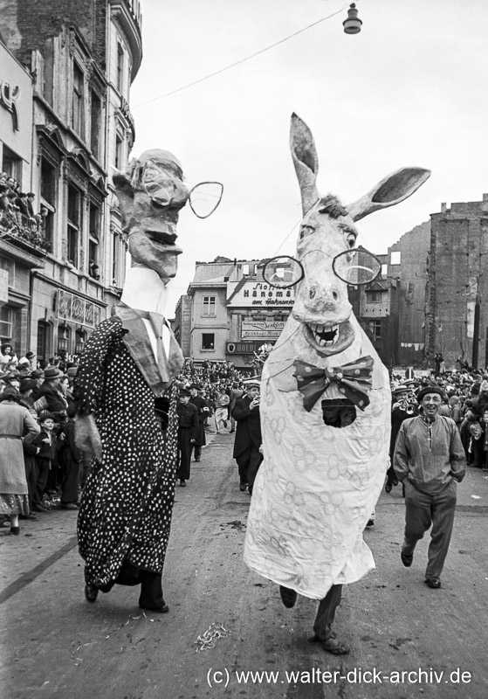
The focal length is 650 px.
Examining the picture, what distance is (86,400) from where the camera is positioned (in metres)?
4.09

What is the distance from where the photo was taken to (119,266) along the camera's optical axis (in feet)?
93.6

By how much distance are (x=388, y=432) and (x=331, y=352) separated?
0.62 metres

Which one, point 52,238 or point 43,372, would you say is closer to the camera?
point 43,372

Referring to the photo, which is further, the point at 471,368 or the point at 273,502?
the point at 471,368

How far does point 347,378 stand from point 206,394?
70.3ft

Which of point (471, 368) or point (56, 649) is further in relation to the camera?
point (471, 368)

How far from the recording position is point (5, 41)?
1762 centimetres

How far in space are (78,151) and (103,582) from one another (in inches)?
801

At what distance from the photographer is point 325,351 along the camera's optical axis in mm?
3896

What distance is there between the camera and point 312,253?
13.3 ft

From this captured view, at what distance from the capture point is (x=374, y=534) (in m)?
7.05

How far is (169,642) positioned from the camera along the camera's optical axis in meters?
3.75

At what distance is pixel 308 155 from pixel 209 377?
29.9 metres

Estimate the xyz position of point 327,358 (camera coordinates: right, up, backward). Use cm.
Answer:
(51, -6, -392)

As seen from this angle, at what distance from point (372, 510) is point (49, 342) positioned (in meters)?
17.0

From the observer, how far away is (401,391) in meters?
8.33

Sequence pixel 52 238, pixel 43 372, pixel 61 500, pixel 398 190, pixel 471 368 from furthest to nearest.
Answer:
pixel 471 368 → pixel 52 238 → pixel 43 372 → pixel 61 500 → pixel 398 190

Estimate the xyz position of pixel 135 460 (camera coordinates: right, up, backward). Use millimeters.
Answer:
(-702, -716, -4195)

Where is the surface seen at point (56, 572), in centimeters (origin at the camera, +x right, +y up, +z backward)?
(-154, -183, -530)

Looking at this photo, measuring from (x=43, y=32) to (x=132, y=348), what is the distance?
61.0 ft

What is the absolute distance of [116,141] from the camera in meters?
27.7

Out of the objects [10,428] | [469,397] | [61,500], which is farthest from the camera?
[469,397]
